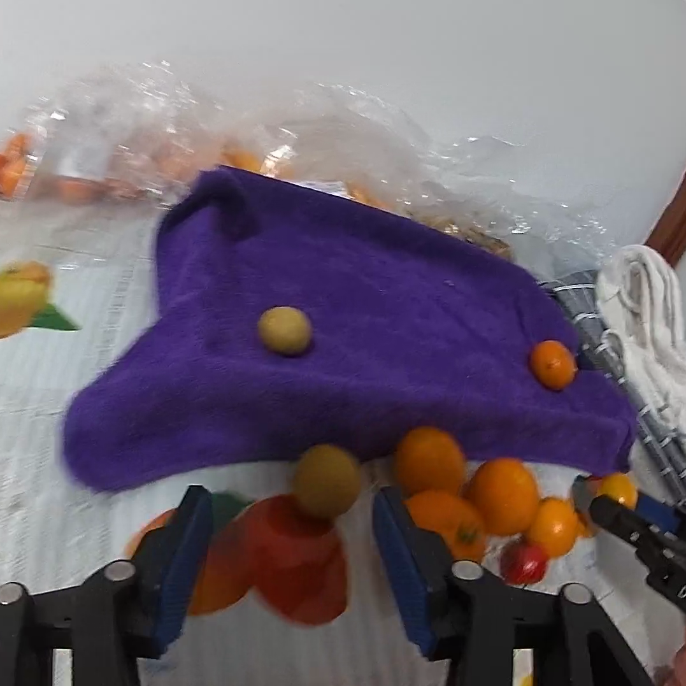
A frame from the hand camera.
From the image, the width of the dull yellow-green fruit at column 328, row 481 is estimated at 2.5cm.
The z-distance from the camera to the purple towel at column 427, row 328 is 25.8cm.
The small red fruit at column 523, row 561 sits 14.4cm from the camera.
